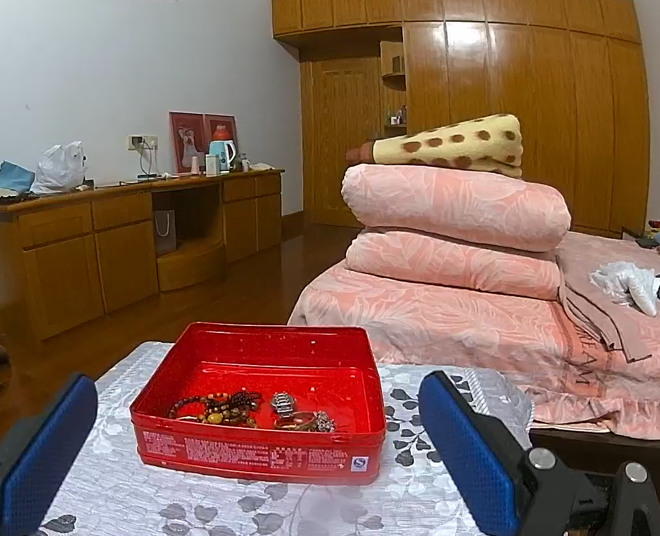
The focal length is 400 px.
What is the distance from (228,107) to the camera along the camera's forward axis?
9.714 feet

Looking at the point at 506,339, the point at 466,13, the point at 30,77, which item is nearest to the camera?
the point at 506,339

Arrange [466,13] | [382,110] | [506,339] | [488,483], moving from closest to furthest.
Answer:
[488,483], [506,339], [466,13], [382,110]

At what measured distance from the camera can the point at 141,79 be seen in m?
2.12

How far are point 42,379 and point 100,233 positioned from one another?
721mm

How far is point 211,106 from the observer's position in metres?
2.77

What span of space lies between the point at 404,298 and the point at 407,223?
0.21 metres

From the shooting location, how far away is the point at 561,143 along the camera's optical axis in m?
2.76

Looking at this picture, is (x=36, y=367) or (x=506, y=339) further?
(x=36, y=367)

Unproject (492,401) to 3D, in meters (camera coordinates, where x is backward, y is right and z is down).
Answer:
(-0.471, 0.221, 0.172)

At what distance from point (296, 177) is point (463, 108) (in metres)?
1.92

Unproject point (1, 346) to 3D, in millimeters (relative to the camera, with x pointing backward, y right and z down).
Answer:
(-1239, -1396, 349)

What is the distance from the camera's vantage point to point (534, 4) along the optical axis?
247.1cm

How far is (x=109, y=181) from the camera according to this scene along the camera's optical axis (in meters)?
2.03

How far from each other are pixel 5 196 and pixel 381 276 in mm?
1474

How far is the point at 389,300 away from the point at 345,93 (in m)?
3.39

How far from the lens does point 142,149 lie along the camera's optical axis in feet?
7.29

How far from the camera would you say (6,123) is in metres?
1.35

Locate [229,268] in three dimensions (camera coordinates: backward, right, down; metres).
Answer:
(-2.553, -0.661, 0.000)

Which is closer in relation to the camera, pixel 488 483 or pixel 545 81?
pixel 488 483

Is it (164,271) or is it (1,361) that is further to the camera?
(164,271)

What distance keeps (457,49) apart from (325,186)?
2.00 m

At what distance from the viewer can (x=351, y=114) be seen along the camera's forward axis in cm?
382.9
